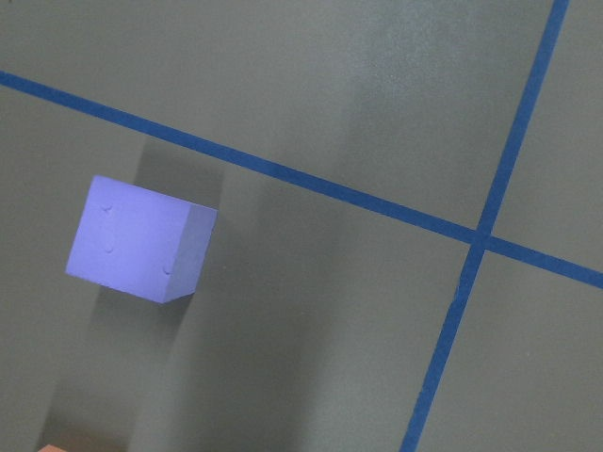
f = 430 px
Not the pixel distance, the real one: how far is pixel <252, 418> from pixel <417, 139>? 225 millimetres
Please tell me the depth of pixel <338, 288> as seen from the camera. 301 millimetres
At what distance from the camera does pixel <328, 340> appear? 301 millimetres
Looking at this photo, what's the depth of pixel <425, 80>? 302 millimetres
